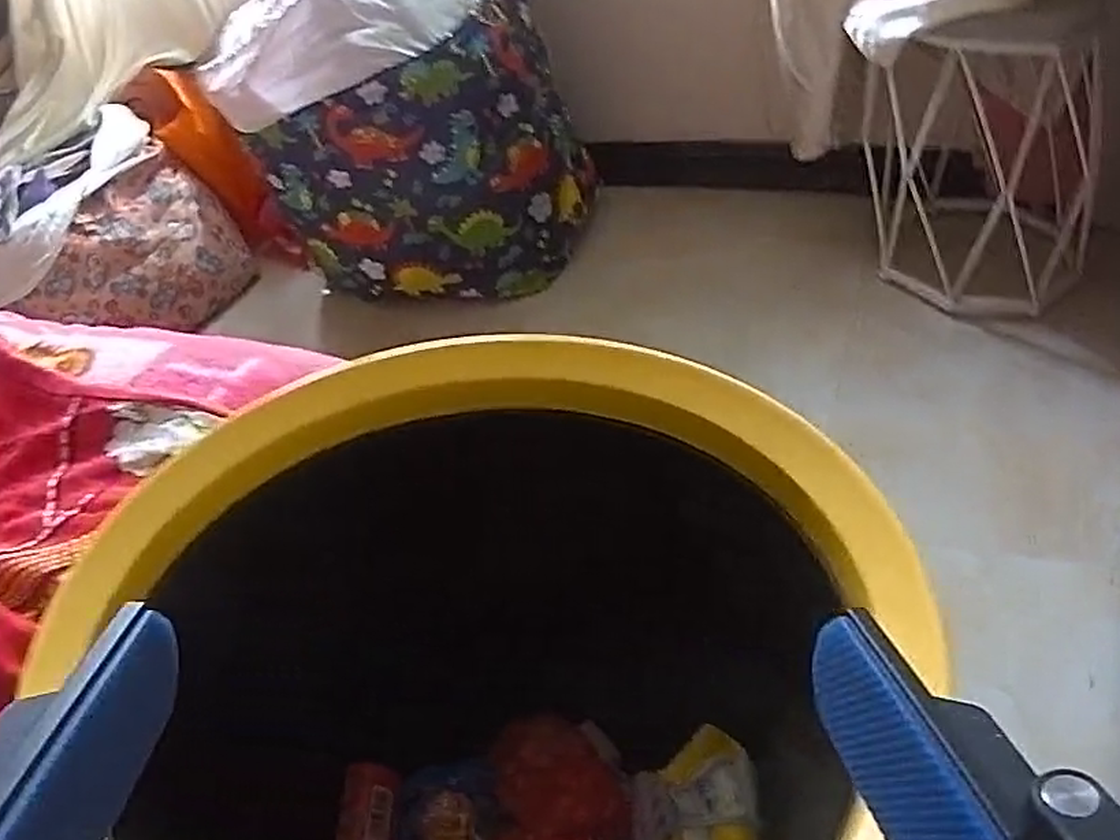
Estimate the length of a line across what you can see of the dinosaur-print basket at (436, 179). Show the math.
Real size ≈ 49.0 cm
Edges: (306, 248), (558, 97)
Size in the image = √((558 − 306)² + (248 − 97)²) = 294 px
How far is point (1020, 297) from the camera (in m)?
1.015
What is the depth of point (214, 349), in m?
0.448
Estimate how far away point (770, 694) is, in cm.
28.6
